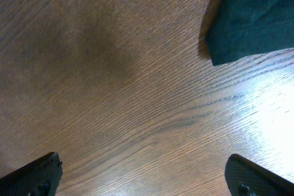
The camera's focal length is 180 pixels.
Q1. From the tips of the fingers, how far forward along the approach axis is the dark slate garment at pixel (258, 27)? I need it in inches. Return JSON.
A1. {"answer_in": 3.1}

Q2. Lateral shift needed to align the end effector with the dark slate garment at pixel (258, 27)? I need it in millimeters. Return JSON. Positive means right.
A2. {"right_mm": 92}

